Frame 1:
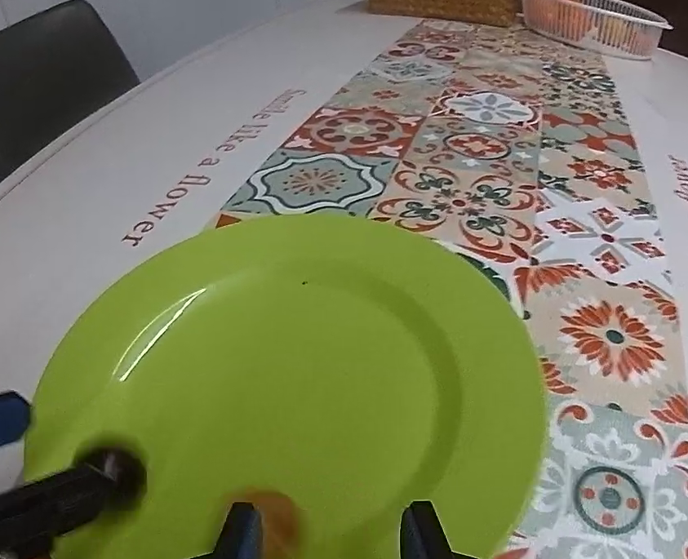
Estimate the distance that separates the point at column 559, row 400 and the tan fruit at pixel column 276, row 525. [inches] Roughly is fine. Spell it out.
Five inches
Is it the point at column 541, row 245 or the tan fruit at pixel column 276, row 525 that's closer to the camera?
The tan fruit at pixel column 276, row 525
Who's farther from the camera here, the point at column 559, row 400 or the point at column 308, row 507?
The point at column 559, row 400
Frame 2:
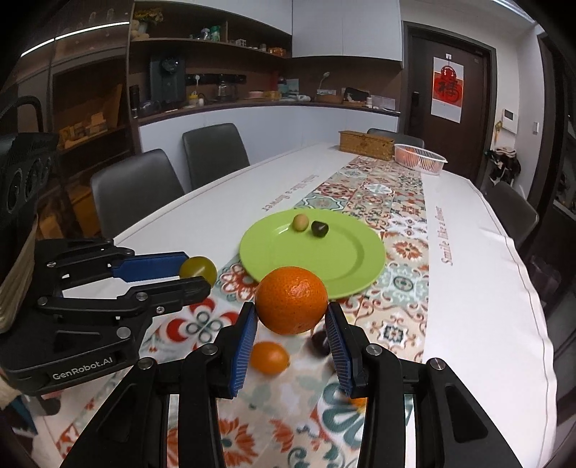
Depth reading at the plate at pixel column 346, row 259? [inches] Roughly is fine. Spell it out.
Thirteen inches
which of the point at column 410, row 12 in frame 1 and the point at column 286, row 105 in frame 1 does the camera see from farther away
The point at column 410, row 12 in frame 1
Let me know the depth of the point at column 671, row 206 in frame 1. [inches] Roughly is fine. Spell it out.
Thirteen inches
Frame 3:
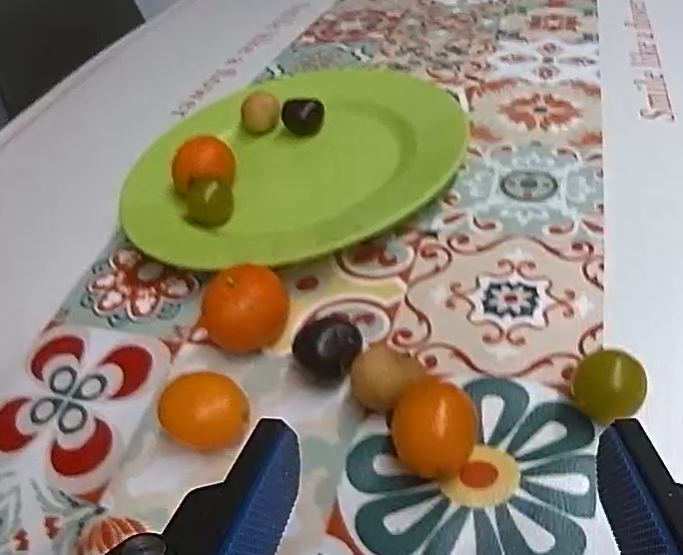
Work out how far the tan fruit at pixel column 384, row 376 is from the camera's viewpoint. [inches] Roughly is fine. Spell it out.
Nine inches
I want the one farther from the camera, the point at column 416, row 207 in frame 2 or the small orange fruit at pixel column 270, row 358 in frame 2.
The point at column 416, row 207 in frame 2
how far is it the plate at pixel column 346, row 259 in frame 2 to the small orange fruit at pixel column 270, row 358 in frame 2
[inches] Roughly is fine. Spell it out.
Eight inches
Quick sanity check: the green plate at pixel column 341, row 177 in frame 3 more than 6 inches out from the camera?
Yes
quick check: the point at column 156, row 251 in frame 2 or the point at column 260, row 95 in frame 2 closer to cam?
The point at column 156, row 251 in frame 2
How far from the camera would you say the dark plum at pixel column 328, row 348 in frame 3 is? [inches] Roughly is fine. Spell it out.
Ten inches
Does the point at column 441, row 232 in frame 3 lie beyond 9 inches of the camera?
Yes
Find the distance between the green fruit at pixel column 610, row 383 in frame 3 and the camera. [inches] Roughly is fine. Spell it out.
Eight inches
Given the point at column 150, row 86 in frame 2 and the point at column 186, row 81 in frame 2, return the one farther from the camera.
The point at column 186, row 81 in frame 2
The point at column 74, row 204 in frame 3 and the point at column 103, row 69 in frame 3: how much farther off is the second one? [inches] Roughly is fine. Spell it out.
Nine inches
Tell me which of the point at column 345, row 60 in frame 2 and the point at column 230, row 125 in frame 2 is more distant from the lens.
The point at column 345, row 60 in frame 2
